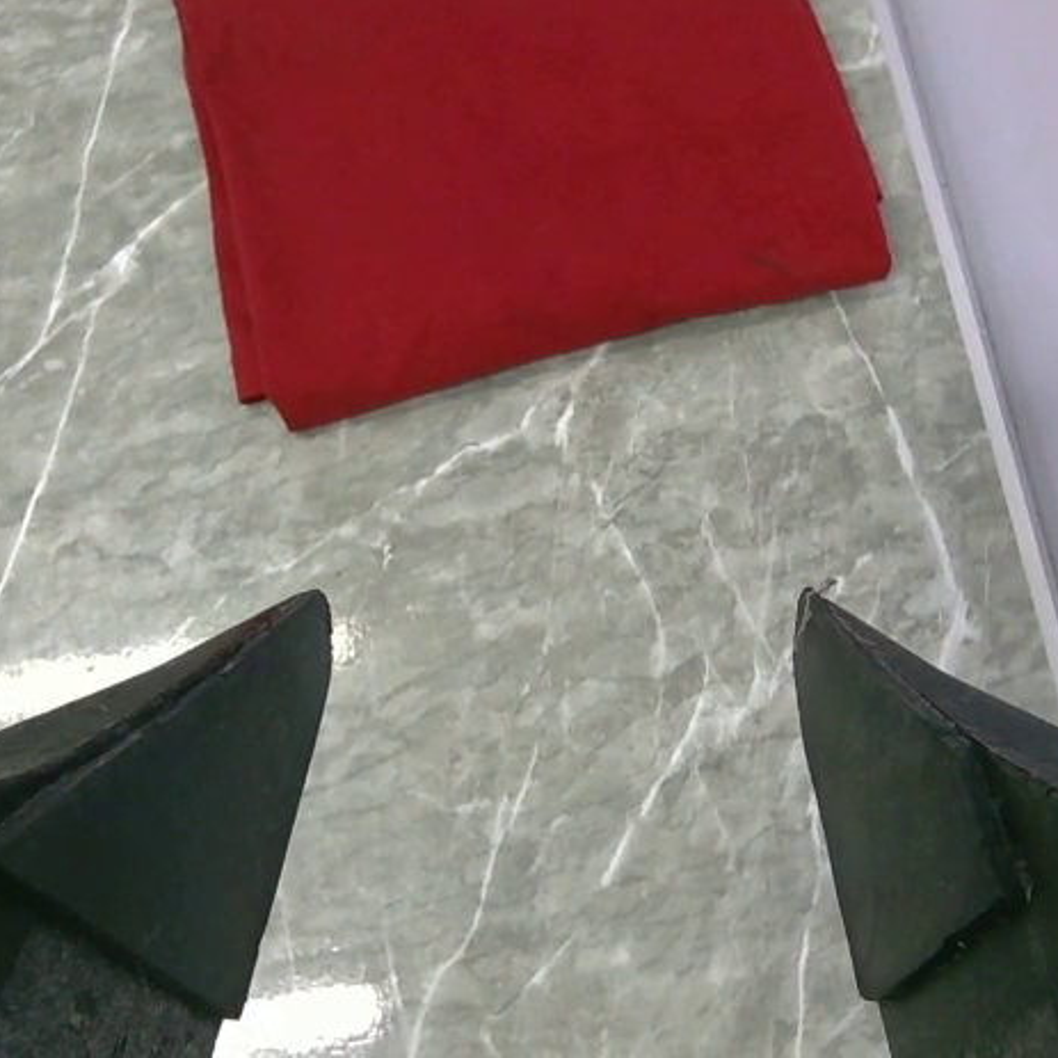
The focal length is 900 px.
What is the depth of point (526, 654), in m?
0.363
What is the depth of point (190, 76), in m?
0.408
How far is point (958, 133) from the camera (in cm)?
40.9
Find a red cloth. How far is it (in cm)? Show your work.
Position in the image: (483, 167)
Endpoints: (212, 211), (848, 107)
Size in the image = sqrt((848 - 212)^2 + (211 - 107)^2) = 644 px
True size ≈ 28.5 cm
Depth = focal length * true size / size in the image = 900 * 28.5 / 644 = 39.8 cm
